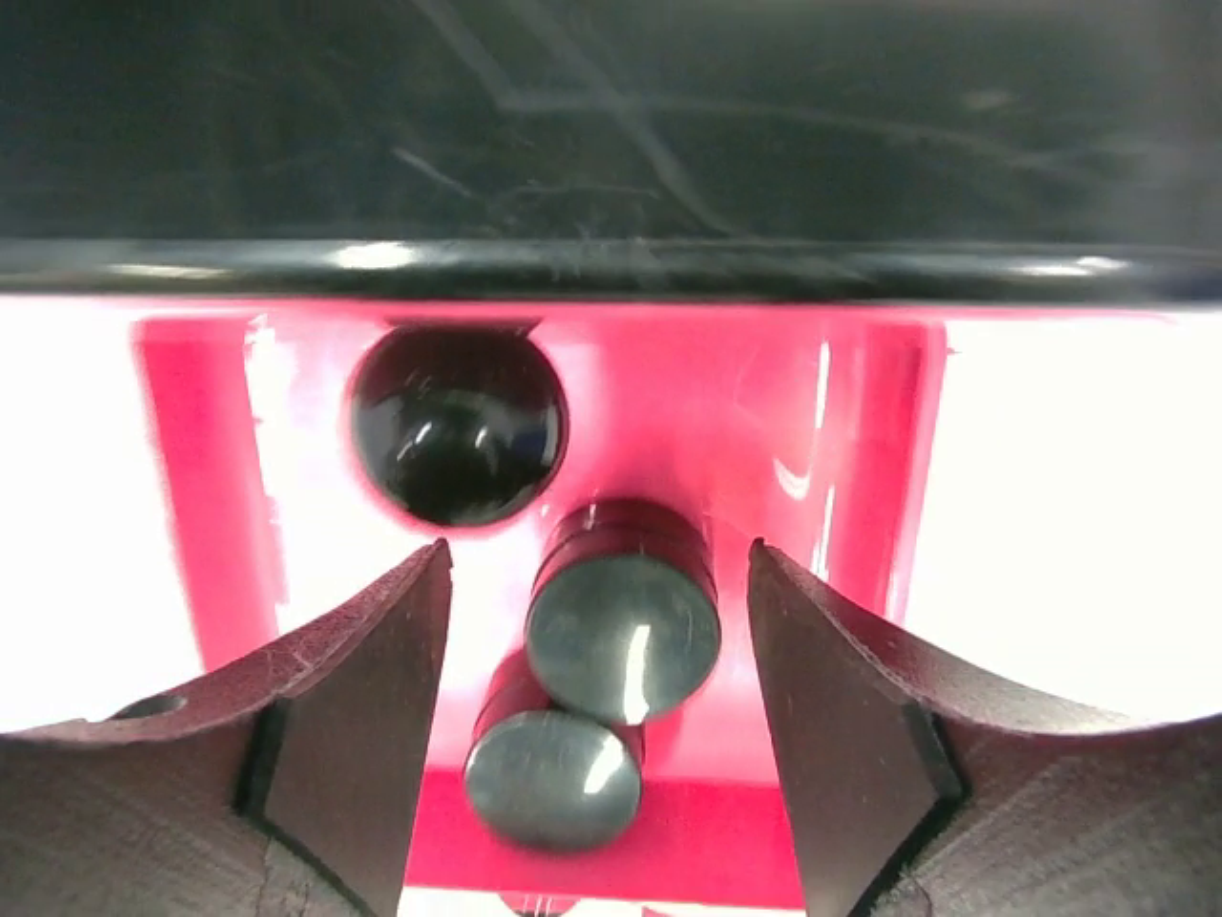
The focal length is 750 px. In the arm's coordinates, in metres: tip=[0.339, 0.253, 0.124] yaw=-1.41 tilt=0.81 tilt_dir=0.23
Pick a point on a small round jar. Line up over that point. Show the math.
Small round jar: pixel (621, 621)
Going straight down, the gripper lands at: (604, 550)
Gap right in the picture ≈ 0.004 m
Gap up in the picture ≈ -0.016 m
Picture right, in the arm's axes = (cos(yaw), sin(yaw)) = (cos(-1.41), sin(-1.41)) = (0.160, -0.987)
Picture up, in the arm's axes = (-sin(yaw), cos(yaw)) = (0.987, 0.160)
Move = gap right * picture right + gap up * picture up = 0.004 * (0.160, -0.987) + (-0.016) * (0.987, 0.160) = (-0.015, -0.007) m
Target = tip + move = (0.339, 0.253) + (-0.015, -0.007) = (0.324, 0.246) m
Length of the move = sqrt((-0.015)^2 + (-0.007)^2) = 0.017 m
Lined up to begin with (within 0.02 m)? 0.017 < 0.02, so yes
